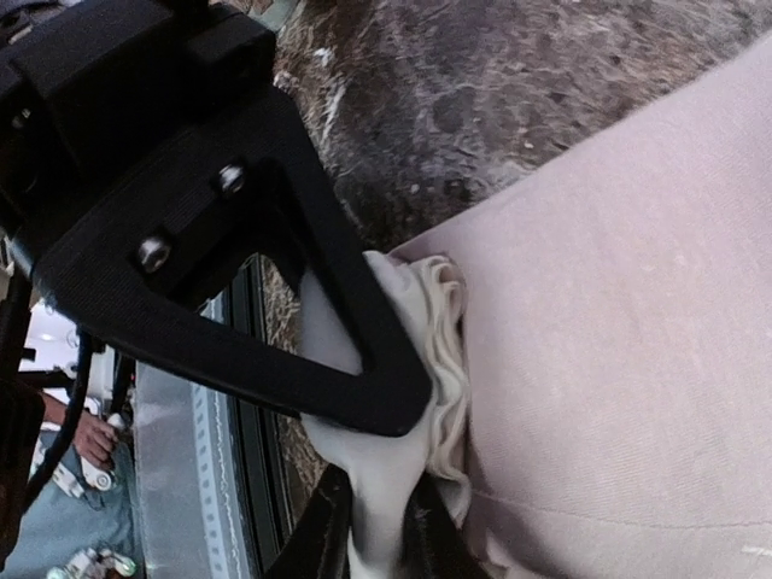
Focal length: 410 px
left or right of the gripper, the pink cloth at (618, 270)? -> right
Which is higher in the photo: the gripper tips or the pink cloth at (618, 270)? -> the pink cloth at (618, 270)
